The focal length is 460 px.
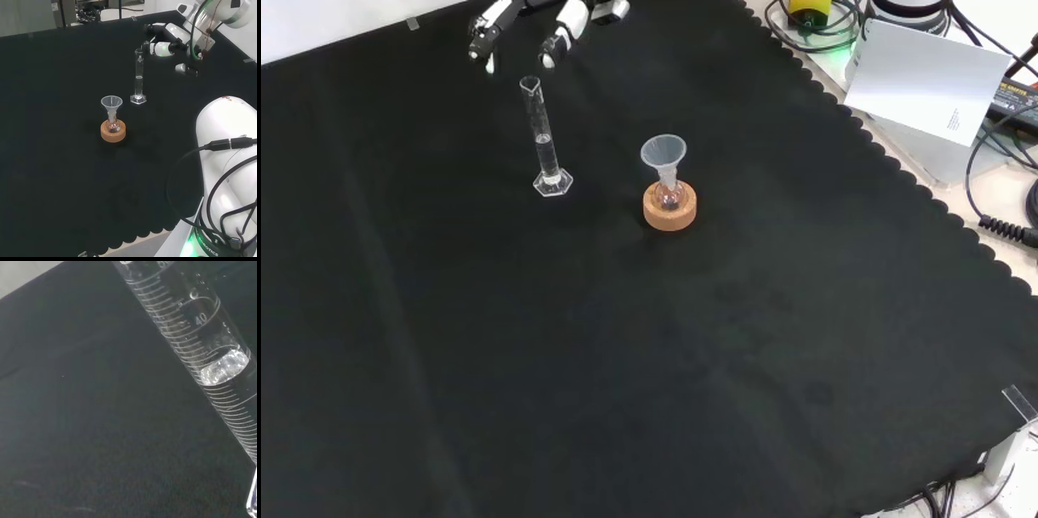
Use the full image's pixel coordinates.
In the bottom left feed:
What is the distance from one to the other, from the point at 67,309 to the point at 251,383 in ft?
1.626

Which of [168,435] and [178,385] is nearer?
[168,435]

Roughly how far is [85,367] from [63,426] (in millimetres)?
87

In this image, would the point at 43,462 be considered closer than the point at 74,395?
Yes

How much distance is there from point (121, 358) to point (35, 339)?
22.6cm

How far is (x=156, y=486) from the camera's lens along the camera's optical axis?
12.47 inches

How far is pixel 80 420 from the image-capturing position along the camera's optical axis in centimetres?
43.0

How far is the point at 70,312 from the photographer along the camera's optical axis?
645mm

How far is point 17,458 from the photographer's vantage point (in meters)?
0.447

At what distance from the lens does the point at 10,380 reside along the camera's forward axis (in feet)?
1.954

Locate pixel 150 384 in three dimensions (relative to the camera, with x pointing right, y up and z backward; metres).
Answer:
(0.019, 0.004, -0.405)

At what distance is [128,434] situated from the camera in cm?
37.3

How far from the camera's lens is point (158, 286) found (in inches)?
6.63

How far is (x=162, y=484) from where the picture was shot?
315 mm

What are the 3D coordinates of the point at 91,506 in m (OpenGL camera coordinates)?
(-0.027, -0.085, -0.339)

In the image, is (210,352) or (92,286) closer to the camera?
(210,352)

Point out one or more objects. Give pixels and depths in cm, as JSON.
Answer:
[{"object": "printed scale", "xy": [209, 370], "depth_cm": 19.6}]
